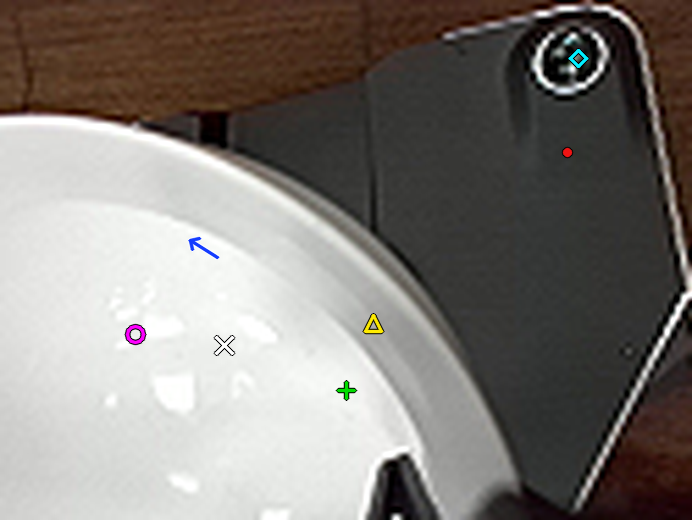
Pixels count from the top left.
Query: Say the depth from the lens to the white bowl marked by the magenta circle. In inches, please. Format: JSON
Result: {"answer_in": 5.9}
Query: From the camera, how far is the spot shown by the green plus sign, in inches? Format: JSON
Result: {"answer_in": 5.6}
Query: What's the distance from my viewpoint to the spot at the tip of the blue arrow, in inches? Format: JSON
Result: {"answer_in": 5.5}
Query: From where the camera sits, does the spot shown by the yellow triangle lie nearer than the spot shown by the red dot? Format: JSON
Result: {"answer": true}
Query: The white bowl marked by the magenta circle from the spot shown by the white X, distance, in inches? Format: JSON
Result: {"answer_in": 1.1}
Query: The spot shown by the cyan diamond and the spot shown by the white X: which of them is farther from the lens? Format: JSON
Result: {"answer": "spot shown by the cyan diamond"}
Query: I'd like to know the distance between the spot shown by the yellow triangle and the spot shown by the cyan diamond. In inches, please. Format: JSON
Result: {"answer_in": 13.8}
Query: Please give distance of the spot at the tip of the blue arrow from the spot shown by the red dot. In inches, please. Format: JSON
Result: {"answer_in": 13.0}
